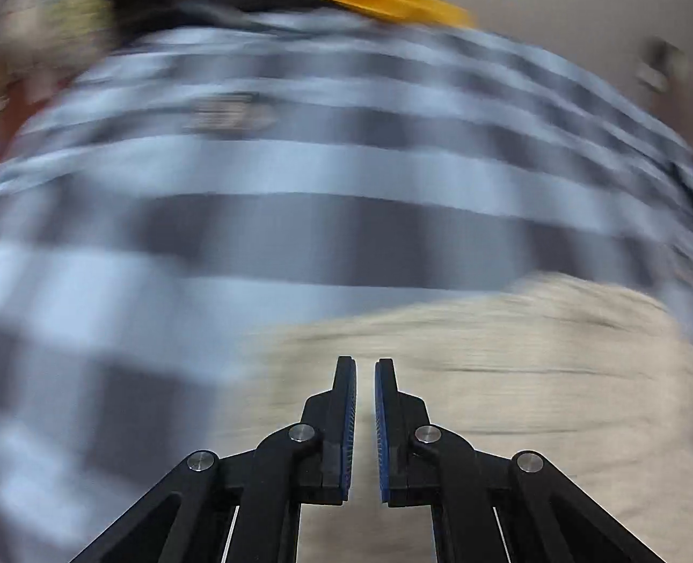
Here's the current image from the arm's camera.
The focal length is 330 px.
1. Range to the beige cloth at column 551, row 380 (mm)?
185 millimetres
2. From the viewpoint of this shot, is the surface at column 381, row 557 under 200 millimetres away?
yes
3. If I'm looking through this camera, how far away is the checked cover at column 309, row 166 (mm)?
282 millimetres
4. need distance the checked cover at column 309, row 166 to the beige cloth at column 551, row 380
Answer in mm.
259 millimetres
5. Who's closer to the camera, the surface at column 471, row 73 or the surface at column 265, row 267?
the surface at column 265, row 267
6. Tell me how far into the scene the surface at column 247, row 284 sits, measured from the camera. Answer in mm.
216 millimetres
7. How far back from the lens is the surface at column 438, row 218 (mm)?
266 millimetres
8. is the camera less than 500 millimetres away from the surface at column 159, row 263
yes
